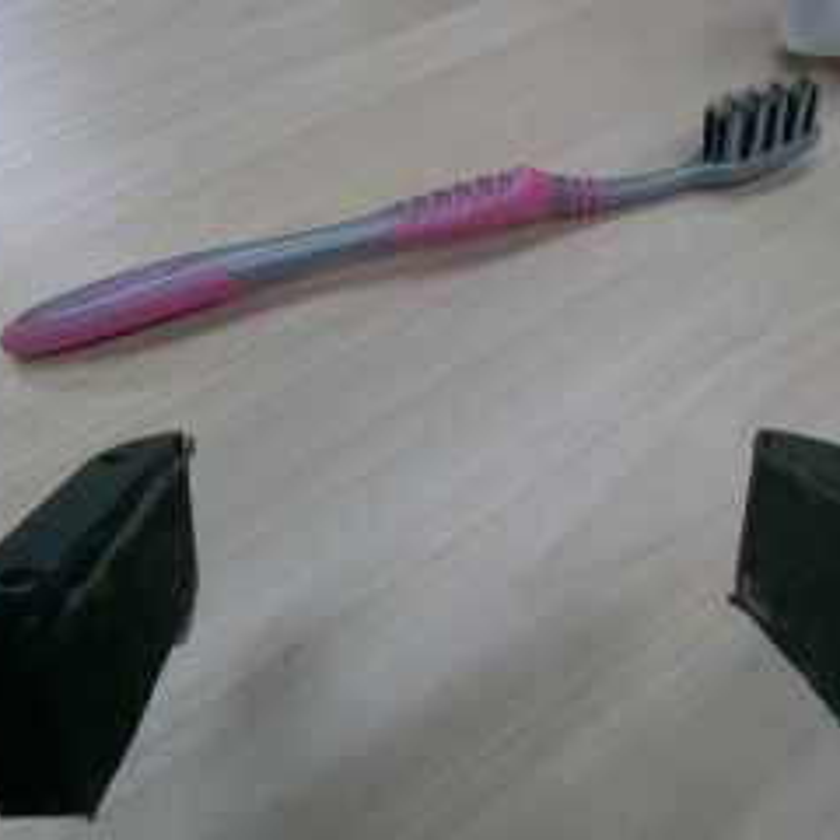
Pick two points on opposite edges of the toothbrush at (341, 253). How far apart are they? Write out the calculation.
True span ≈ 18.7 cm
Edges: (7, 351), (816, 114)
Apparent span = sqrt((816 - 7)^2 + (351 - 114)^2) = 843 px
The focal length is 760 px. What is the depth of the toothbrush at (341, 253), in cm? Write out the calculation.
Distance = focal length * true span / apparent span = 760 * 18.7 / 843 = 16.9 cm
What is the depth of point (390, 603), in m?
0.13
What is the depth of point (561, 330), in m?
0.16
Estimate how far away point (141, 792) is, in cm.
11.3
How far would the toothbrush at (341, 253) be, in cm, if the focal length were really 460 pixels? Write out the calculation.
Distance = focal length * true span / apparent span = 460 * 18.7 / 843 = 10.2 cm
